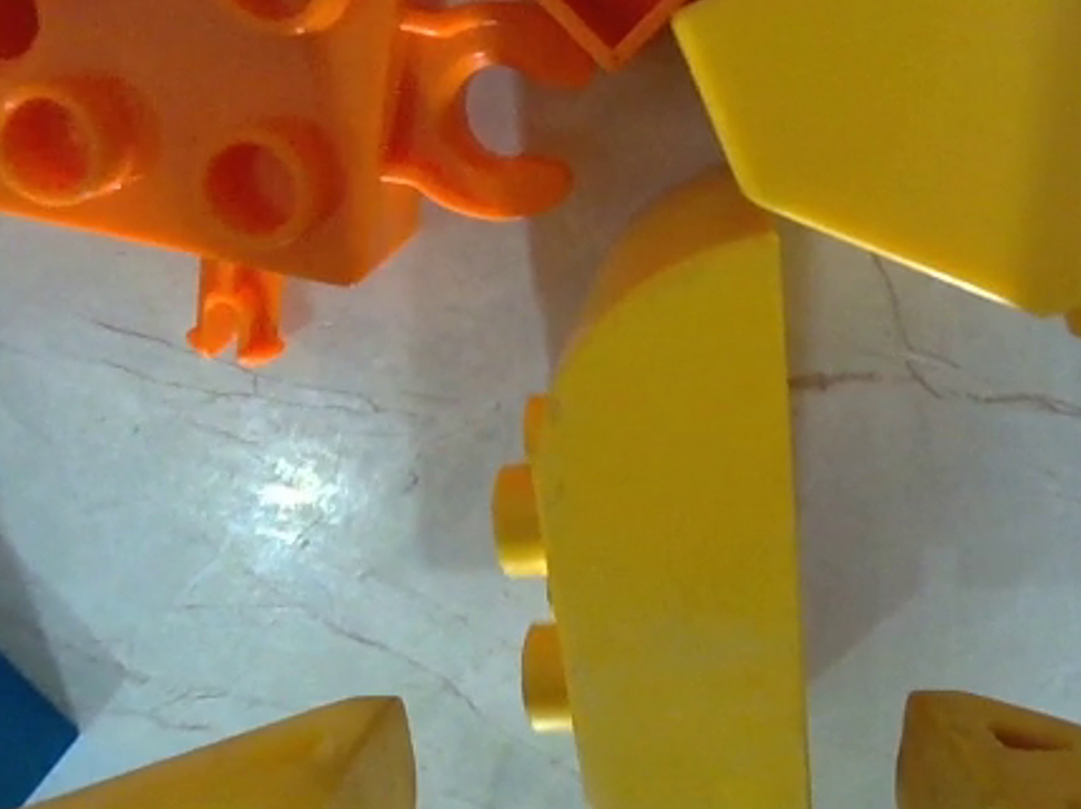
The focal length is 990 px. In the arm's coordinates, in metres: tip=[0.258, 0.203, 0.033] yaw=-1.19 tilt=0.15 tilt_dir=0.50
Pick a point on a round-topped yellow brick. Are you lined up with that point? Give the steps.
Round-topped yellow brick: at (676, 601)
Where the gripper would land: (654, 749)
Error right in the image ≈ 0.002 m
Error up in the image ≈ 0.021 m
Image right, in the arm's axes = (cos(yaw), sin(yaw)) = (cos(-1.19), sin(-1.19)) = (0.372, -0.928)
Image up, in the arm's axes = (-sin(yaw), cos(yaw)) = (0.928, 0.372)
Move = error right × image right + error up × image up = 0.002 × (0.372, -0.928) + 0.021 × (0.928, 0.372) = (0.020, 0.006) m
Target = tip + move = (0.258, 0.203) + (0.020, 0.006) = (0.278, 0.209) m
Length of the move = √(0.020² + 0.006²) = 0.021 m
Lined up (within 0.02 m)? 0.021 ≥ 0.02, so no
